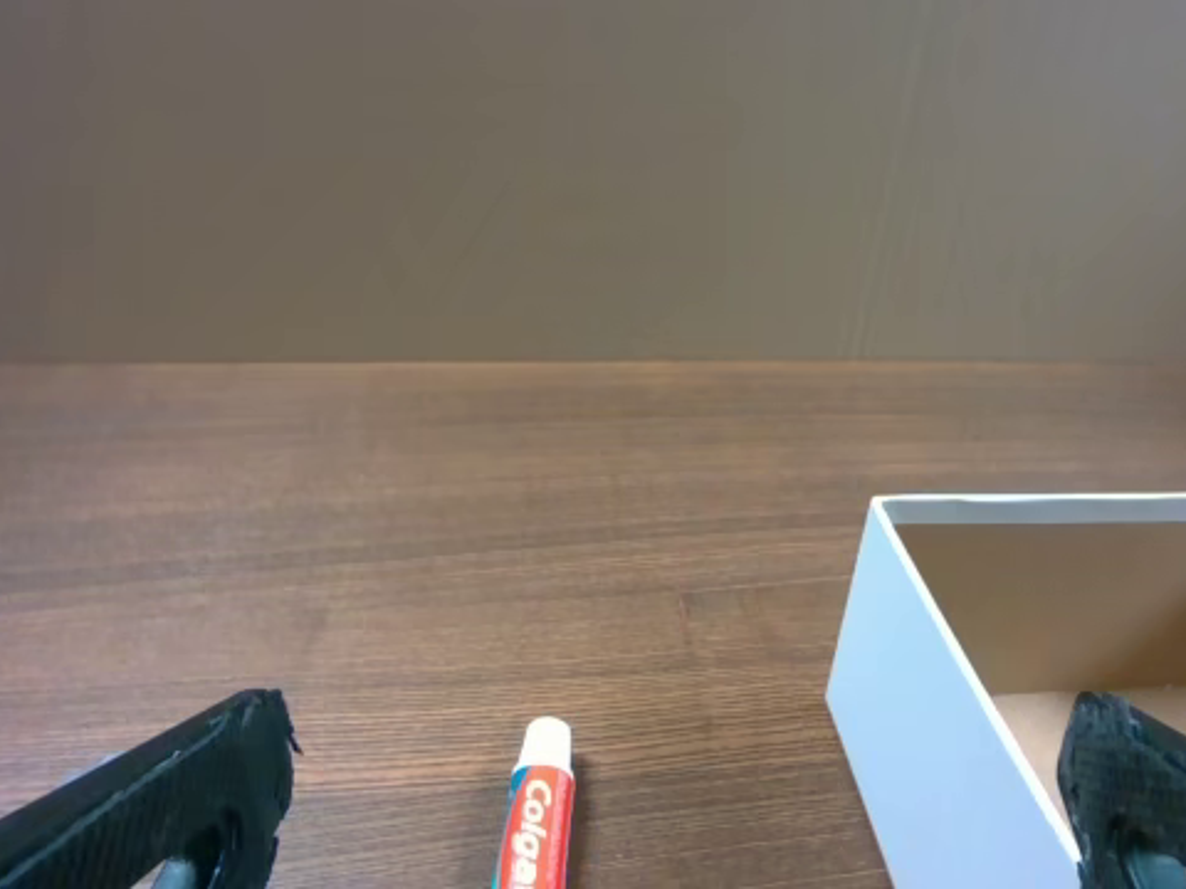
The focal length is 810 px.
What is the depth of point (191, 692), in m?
0.32
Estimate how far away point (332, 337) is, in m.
0.58
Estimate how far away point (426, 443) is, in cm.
49.7
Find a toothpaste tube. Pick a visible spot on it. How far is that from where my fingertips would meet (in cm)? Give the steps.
Where the fingertips would meet: at (672, 730), depth ≈ 9.5 cm
Toothpaste tube: at (544, 838), depth ≈ 25.0 cm
Ahead = object depth − fingertip depth = 25.0 − 9.5 = 15.5 cm
Right of the fingertips ≈ -4.2 cm
Down from the fingertips ≈ 8.9 cm
Distance = √(ahead² + right² + down²) = √(15.5² + (-4.2)² + 8.9²) = 18.4 cm
